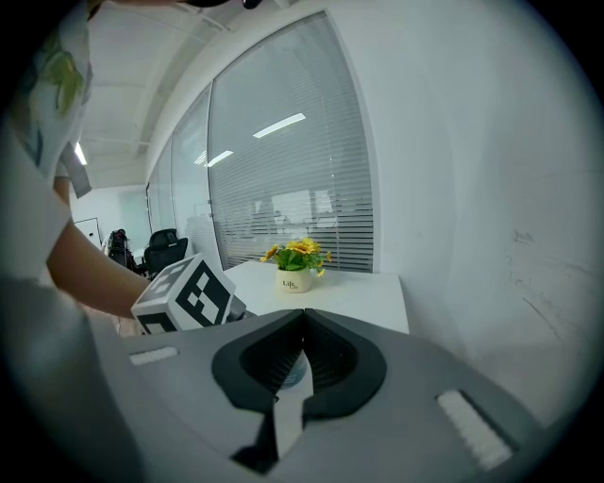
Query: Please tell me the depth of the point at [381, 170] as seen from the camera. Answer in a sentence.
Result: In camera coordinates, the point at [381, 170] has a depth of 17.4 inches.
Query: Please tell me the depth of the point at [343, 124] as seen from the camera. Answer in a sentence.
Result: In camera coordinates, the point at [343, 124] has a depth of 18.7 inches.
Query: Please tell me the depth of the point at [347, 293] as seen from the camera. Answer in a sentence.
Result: In camera coordinates, the point at [347, 293] has a depth of 16.4 inches.
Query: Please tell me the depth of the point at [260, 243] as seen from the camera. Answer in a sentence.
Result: In camera coordinates, the point at [260, 243] has a depth of 31.4 inches.
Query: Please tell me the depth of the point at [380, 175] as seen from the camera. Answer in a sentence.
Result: In camera coordinates, the point at [380, 175] has a depth of 17.6 inches.
